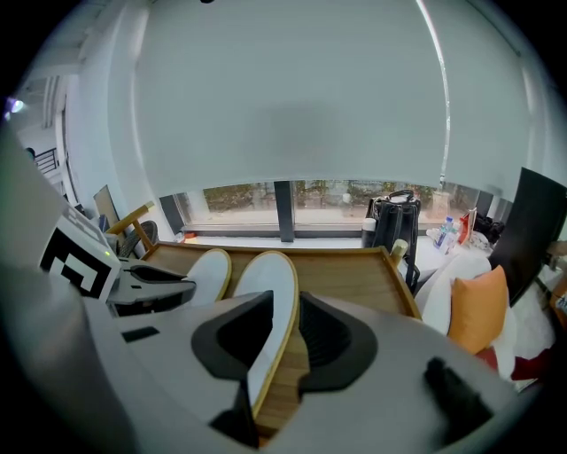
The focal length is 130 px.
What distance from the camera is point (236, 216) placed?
38.85 inches

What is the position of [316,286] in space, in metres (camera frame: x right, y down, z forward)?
(0.051, 0.099, 0.209)

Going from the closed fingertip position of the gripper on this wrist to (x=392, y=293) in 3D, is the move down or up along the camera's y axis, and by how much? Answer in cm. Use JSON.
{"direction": "down", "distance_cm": 5.4}

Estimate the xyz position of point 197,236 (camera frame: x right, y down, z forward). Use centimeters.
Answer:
(-69.5, 7.2, 93.6)

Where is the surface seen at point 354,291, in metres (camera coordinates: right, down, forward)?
(0.111, 0.104, 0.191)

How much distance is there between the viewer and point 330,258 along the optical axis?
25.2 cm

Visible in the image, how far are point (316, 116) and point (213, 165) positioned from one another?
1.648ft

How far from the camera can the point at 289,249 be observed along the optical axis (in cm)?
27.2

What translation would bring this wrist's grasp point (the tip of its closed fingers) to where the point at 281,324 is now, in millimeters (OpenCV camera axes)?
(1, 78, 52)

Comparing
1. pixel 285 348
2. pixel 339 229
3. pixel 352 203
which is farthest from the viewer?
pixel 352 203

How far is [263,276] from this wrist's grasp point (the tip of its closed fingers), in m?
0.125

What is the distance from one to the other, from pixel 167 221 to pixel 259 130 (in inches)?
38.03

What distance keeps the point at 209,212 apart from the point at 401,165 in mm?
1295

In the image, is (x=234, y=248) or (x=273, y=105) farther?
(x=273, y=105)

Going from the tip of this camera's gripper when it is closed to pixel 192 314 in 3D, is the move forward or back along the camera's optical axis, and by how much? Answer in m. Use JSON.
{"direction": "back", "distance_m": 0.045}

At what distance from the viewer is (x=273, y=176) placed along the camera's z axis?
56.2 cm

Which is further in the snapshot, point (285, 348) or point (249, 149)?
point (249, 149)

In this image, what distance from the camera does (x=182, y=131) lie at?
48.6cm

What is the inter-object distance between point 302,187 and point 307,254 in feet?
2.134

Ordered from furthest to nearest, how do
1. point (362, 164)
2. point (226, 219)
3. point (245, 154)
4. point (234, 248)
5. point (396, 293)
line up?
point (226, 219)
point (245, 154)
point (362, 164)
point (234, 248)
point (396, 293)

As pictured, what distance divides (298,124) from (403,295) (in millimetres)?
600

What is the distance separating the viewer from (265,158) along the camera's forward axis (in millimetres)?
528

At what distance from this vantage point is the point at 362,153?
1.519ft

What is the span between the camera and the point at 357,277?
0.211 m

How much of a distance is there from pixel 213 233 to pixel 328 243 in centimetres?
80.3

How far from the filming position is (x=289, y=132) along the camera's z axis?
0.466m

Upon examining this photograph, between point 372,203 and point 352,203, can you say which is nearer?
point 372,203
